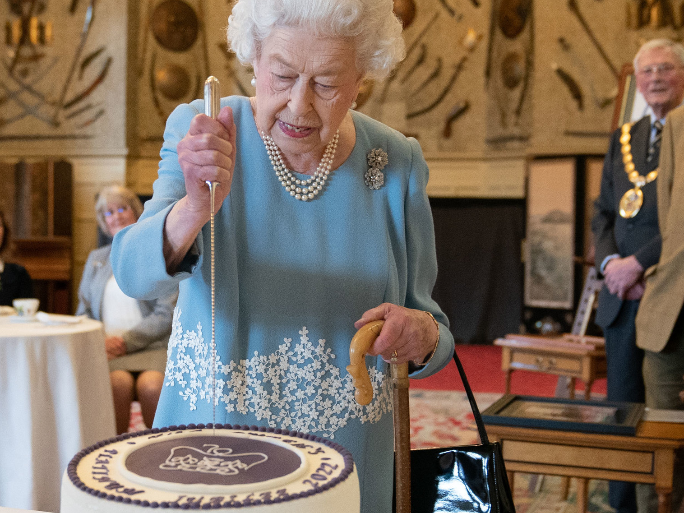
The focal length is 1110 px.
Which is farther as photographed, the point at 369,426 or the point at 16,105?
the point at 16,105

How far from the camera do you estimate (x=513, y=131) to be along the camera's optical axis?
11.8 meters

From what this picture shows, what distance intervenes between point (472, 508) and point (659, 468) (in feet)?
5.14

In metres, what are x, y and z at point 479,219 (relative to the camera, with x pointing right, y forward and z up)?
(1.32, 10.97, 0.36)

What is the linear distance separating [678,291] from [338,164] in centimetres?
205

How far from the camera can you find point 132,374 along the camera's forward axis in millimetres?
5093

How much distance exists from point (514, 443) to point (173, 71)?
31.9 ft

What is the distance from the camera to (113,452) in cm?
101

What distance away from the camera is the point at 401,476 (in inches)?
55.9

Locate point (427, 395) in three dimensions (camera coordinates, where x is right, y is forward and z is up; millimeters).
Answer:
(563, 7484, -930)

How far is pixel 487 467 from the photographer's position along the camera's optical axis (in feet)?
5.03

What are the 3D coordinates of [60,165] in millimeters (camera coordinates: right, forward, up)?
(-2987, 11612, 968)

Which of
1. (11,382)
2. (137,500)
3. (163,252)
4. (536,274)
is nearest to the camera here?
(137,500)

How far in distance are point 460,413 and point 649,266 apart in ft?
10.1

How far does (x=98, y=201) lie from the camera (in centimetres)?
531

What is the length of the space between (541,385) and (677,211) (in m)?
5.41

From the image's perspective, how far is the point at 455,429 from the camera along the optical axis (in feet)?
20.4

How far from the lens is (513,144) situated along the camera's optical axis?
38.7 ft

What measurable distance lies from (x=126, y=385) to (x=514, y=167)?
7.53 meters

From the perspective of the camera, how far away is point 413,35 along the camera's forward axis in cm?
1226

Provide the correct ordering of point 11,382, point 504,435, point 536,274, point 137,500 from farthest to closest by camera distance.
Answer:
point 536,274 → point 11,382 → point 504,435 → point 137,500

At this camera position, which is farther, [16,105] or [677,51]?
[16,105]

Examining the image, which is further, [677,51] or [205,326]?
[677,51]
